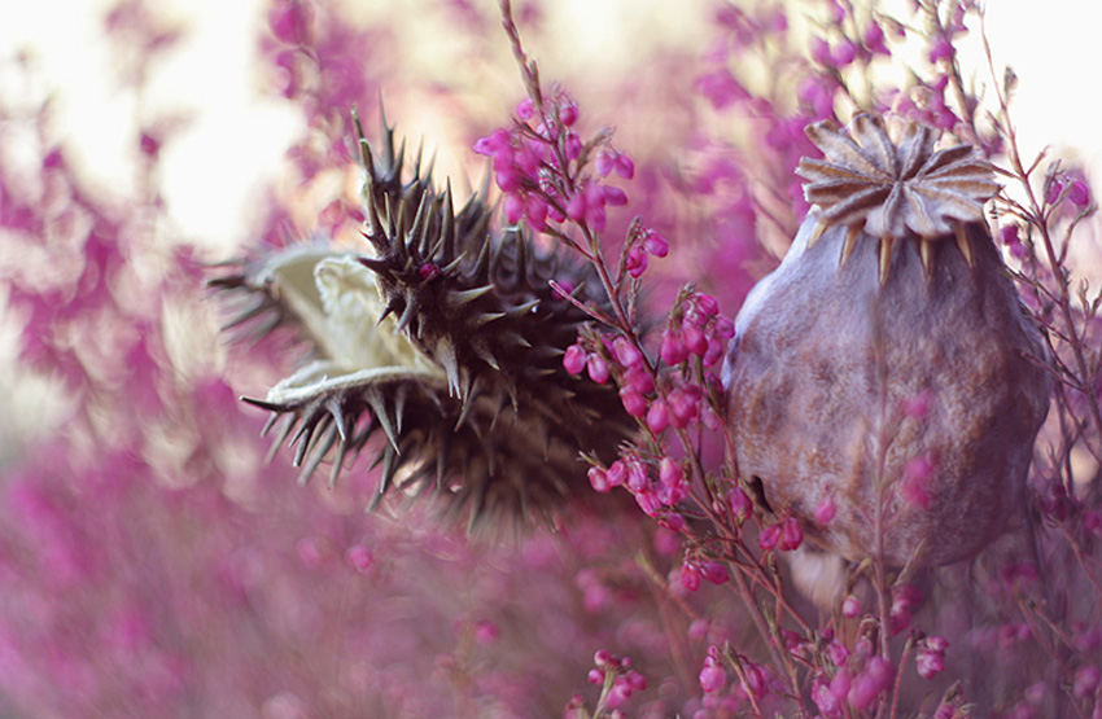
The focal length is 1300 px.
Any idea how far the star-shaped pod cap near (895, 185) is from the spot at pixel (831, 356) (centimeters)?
2.1 centimeters
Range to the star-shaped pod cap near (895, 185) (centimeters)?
15.3 centimeters
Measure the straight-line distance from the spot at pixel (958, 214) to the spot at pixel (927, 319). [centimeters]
1.3 centimeters
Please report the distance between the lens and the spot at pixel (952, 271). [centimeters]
15.2 centimeters
